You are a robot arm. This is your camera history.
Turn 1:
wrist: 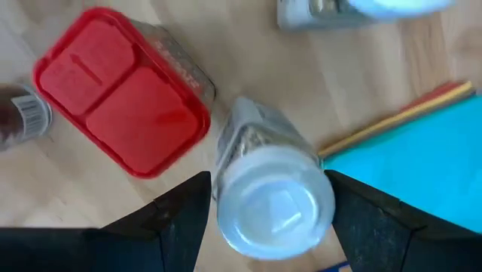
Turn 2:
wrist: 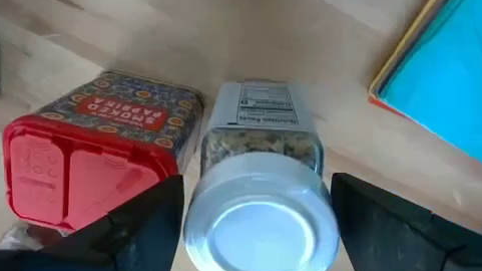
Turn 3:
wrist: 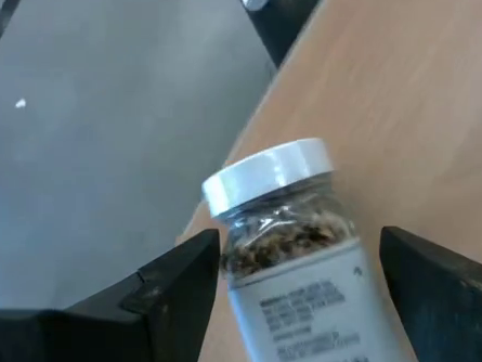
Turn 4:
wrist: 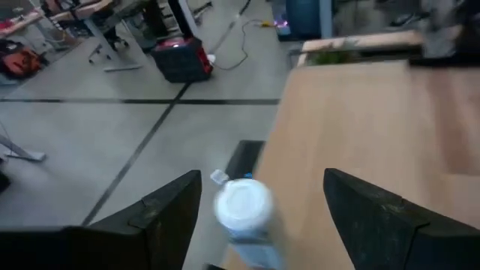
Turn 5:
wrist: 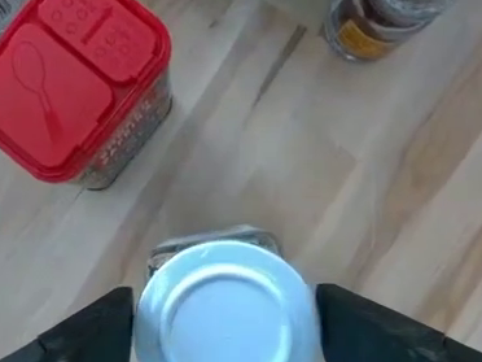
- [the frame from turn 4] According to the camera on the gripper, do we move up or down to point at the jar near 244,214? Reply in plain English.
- In the picture, down.
